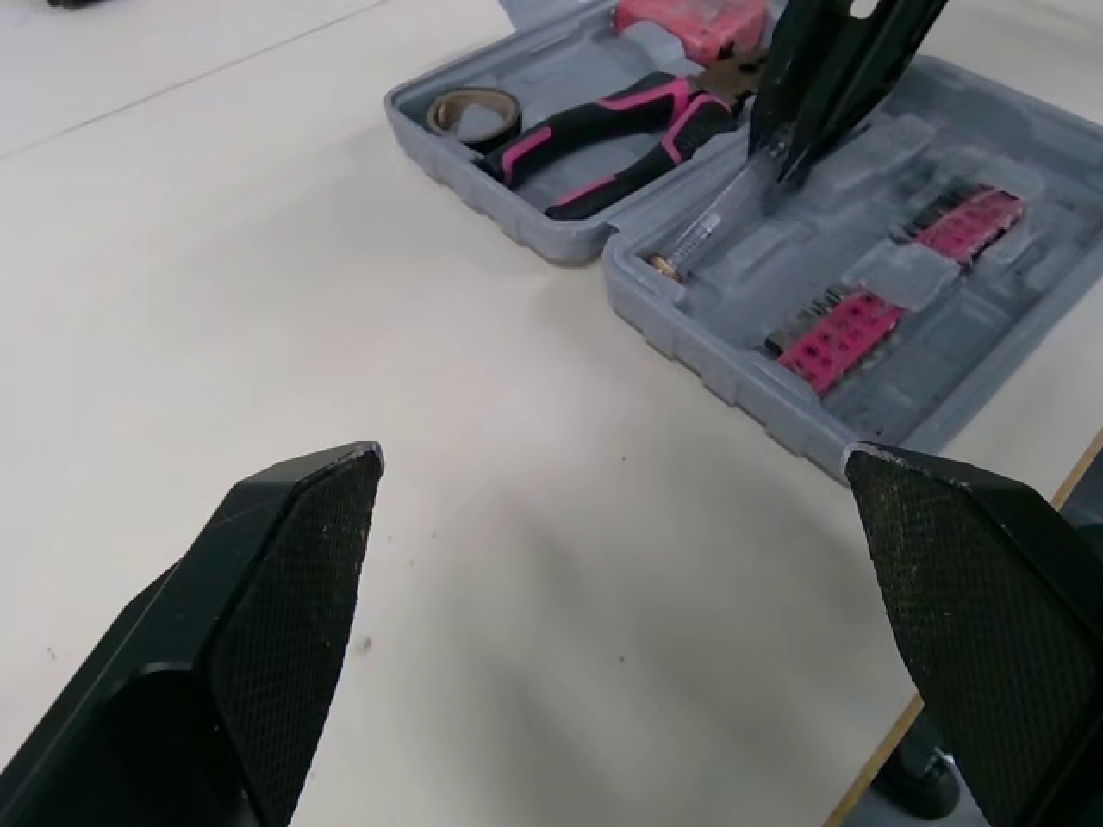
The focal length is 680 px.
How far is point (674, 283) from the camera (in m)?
0.22
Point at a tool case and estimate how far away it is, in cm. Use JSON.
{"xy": [952, 128], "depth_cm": 28.1}
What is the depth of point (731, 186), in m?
0.25
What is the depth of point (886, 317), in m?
0.22
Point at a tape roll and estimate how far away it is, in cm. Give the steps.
Pixel: (445, 111)
Edges: (428, 120), (521, 120)
Apparent span = 521 − 428 = 93 px
Real span ≈ 4.0 cm
Depth = focal length × real span / apparent span = 680 × 4.0 / 93 = 29.2 cm
